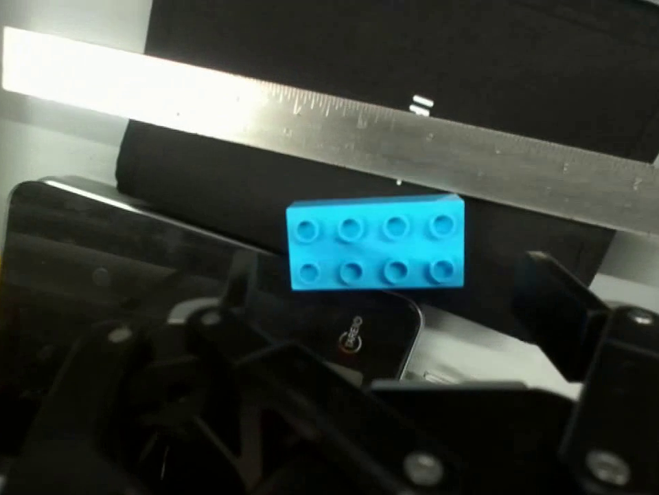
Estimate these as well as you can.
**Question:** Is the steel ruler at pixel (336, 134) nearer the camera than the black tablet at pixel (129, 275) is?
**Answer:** Yes.

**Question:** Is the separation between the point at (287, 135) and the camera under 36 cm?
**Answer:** Yes.

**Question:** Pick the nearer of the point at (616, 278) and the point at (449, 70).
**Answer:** The point at (449, 70).

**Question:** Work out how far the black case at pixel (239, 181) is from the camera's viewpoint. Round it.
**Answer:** 23 cm.

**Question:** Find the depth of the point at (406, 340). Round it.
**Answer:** 25 cm.

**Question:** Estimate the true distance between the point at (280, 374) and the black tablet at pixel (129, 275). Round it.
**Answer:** 18 cm.

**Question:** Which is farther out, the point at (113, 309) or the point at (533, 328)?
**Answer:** The point at (113, 309).

